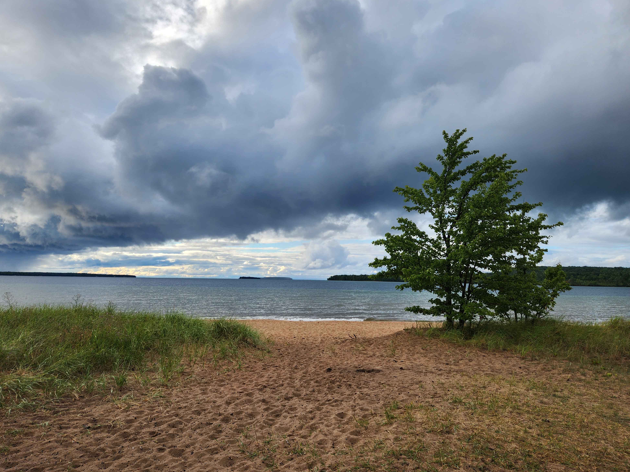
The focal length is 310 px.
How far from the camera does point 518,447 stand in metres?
4.35

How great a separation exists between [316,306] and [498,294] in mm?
33416

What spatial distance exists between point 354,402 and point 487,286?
8.22 m

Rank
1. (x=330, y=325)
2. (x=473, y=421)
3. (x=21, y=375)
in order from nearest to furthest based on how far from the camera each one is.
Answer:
(x=473, y=421) → (x=21, y=375) → (x=330, y=325)

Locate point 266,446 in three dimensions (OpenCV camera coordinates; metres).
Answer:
(-0.70, 3.05, 4.51)

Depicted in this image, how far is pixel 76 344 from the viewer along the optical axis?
8238 millimetres

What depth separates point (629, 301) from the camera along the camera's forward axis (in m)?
61.6

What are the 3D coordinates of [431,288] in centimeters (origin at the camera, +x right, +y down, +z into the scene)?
(457, 207, 1227)

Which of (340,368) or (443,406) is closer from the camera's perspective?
(443,406)

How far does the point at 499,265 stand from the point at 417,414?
327 inches

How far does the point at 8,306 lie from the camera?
1616 cm

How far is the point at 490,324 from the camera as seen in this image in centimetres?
1301

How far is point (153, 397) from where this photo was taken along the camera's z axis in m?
6.14

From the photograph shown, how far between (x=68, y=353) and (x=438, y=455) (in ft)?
27.3

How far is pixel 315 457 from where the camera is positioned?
166 inches

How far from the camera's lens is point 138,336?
30.3ft

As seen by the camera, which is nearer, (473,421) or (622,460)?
(622,460)

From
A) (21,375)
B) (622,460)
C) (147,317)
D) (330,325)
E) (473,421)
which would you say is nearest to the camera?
(622,460)

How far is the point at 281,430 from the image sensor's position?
5043mm

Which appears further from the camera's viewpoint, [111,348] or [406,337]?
[406,337]

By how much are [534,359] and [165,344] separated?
37.1 feet

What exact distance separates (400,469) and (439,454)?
676 millimetres

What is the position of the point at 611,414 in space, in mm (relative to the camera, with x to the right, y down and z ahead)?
(5305, 3205, 5672)
